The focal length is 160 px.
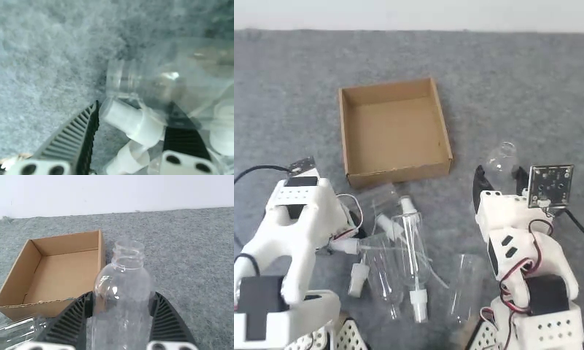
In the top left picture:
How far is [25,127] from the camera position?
0.482 feet

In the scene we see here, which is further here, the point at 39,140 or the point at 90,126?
the point at 39,140

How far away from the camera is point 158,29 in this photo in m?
0.088

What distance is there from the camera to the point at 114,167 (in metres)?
0.141

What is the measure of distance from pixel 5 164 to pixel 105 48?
17.8 centimetres

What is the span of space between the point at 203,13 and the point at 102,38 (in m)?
0.053

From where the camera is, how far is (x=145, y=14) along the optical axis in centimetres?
8.4

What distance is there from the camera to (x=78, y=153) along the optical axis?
8.4cm

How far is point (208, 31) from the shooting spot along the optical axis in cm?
8.6

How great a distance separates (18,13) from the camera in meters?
0.091

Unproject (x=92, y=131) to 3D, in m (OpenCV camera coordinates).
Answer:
(-0.015, 0.027, 0.108)

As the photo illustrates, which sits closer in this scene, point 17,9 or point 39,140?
point 17,9

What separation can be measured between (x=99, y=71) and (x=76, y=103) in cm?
3.4

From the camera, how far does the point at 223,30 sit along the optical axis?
0.085 metres

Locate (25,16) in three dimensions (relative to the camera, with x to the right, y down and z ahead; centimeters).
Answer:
(-5.0, -4.1, 9.2)

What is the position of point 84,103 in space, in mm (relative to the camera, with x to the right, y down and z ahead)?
(-23, 10, 124)

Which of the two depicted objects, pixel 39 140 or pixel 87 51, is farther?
pixel 39 140

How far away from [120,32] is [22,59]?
66mm

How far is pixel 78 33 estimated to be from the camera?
94mm

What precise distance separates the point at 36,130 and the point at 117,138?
7.3cm

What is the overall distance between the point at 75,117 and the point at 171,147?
0.198ft
